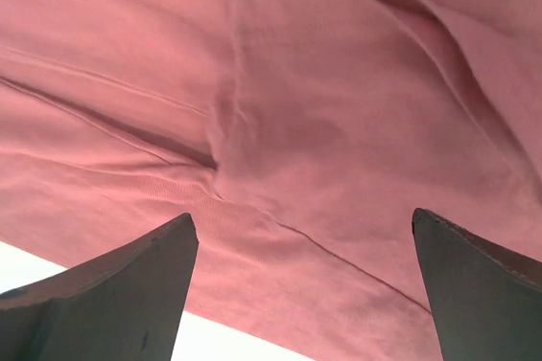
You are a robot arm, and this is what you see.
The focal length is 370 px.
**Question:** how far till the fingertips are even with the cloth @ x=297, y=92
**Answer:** about 62 millimetres

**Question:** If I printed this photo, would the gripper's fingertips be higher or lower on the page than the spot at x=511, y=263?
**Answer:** higher

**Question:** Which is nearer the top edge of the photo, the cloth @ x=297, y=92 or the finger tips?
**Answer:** the cloth @ x=297, y=92

